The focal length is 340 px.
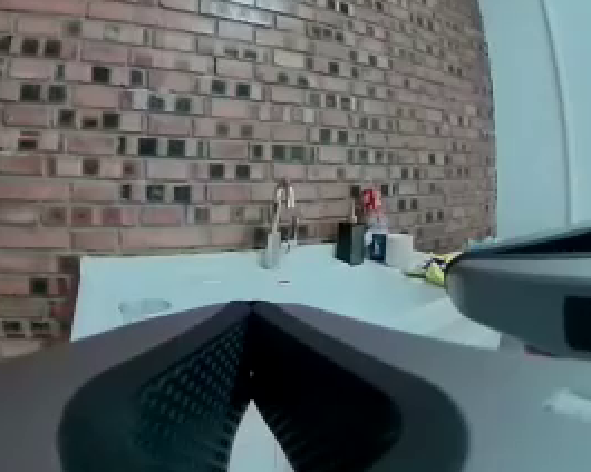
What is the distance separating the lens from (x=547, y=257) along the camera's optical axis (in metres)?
0.121

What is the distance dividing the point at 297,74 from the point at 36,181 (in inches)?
32.31

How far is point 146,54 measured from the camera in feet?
2.408

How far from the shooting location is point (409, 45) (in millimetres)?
1253

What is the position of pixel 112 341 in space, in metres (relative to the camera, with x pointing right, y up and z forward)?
(-0.047, -0.030, 0.084)

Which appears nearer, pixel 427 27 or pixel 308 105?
pixel 308 105

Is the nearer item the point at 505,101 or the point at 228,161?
the point at 228,161

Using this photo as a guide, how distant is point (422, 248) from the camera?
4.701ft

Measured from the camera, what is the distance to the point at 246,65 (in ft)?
2.916

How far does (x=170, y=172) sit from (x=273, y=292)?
40.4cm

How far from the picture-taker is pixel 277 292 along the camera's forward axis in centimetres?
83.8

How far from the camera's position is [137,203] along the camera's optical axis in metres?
0.805

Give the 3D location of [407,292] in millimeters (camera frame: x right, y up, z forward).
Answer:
(281, -150, 878)

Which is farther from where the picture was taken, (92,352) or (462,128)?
(462,128)

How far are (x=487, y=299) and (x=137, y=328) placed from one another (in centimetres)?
13.0

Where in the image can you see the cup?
(141, 308)

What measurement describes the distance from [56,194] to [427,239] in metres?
1.357

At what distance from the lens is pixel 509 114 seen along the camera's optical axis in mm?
1625
